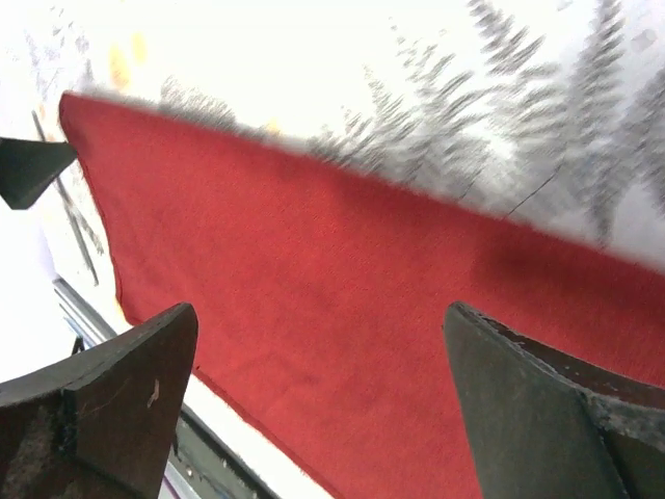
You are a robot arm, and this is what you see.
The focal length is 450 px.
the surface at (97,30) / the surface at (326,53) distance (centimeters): 24.0
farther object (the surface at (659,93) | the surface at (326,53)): surface at (326,53)
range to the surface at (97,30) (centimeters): 33.6
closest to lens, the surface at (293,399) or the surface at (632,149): surface at (632,149)
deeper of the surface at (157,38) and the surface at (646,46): surface at (157,38)
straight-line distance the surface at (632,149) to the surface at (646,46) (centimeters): 2.7
